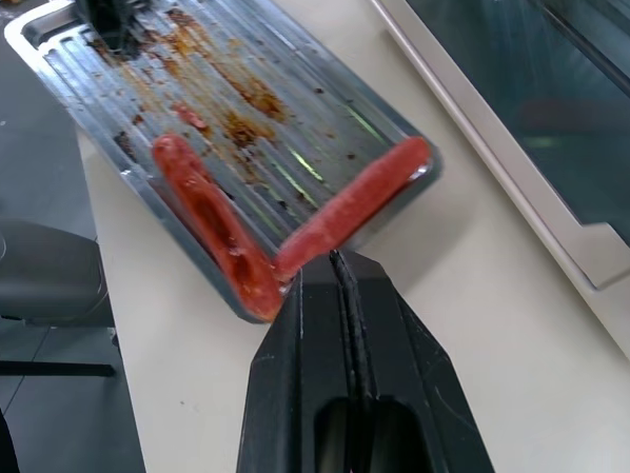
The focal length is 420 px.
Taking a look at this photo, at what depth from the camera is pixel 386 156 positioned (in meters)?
0.221

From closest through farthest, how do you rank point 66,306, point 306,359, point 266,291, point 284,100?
point 306,359 < point 266,291 < point 284,100 < point 66,306

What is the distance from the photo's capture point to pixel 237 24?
290 millimetres

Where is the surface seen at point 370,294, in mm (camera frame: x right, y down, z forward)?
(10, 10, 73)

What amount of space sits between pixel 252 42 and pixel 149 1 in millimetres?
80

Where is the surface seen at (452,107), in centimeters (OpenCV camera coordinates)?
(8.3, -7.7, 24.7)

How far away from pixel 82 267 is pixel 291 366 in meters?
0.430

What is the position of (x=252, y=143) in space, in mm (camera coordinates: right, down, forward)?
(-38, -56, 252)

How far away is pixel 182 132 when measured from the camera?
25.1 centimetres

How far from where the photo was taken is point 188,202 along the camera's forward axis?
205 millimetres

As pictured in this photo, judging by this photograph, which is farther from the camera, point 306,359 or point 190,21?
point 190,21

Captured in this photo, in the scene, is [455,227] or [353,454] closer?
[353,454]

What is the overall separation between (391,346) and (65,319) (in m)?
0.462

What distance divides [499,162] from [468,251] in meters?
0.052

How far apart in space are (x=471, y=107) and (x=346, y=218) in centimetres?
11.0

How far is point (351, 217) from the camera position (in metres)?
0.201

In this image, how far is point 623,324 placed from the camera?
0.609ft

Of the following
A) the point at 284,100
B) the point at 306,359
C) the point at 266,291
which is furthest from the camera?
the point at 284,100

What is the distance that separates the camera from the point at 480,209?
24.6 centimetres

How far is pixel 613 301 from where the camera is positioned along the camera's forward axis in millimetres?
187

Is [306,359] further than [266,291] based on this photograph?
No

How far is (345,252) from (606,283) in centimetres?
16.2

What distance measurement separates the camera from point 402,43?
10.80 inches
